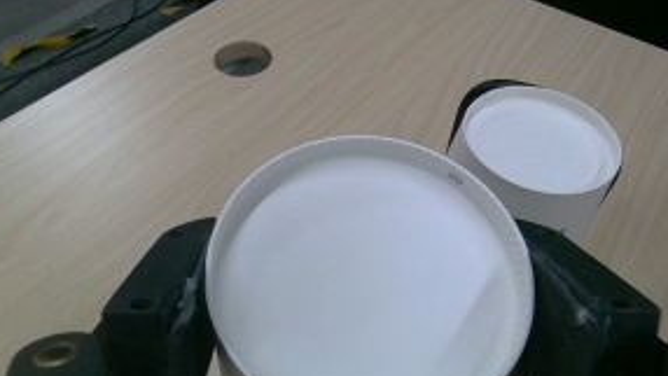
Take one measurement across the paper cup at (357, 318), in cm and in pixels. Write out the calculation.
Real size ~ 4.9 cm
Endpoints: (213, 318), (529, 318)
Apparent size = 529 - 213 = 316 px
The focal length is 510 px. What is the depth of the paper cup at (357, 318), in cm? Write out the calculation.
Distance from the camera = focal length * real size / apparent size = 510 * 4.9 / 316 = 7.9 cm
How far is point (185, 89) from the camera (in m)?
0.403
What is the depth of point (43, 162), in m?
0.354
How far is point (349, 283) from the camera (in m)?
0.082
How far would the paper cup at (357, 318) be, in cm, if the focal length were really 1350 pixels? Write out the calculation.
Distance from the camera = focal length * real size / apparent size = 1350 * 4.9 / 316 = 20.9 cm
